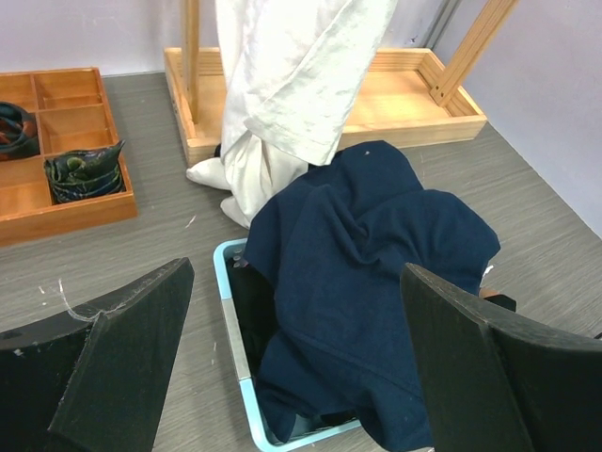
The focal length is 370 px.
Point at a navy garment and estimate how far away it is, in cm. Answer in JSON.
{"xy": [333, 240], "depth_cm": 31.9}
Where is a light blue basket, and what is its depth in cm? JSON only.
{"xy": [302, 435], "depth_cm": 32.9}
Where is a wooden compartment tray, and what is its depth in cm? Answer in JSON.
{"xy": [25, 218], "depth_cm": 40.8}
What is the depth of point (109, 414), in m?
0.086
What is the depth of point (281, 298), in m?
0.303
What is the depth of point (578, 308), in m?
0.564
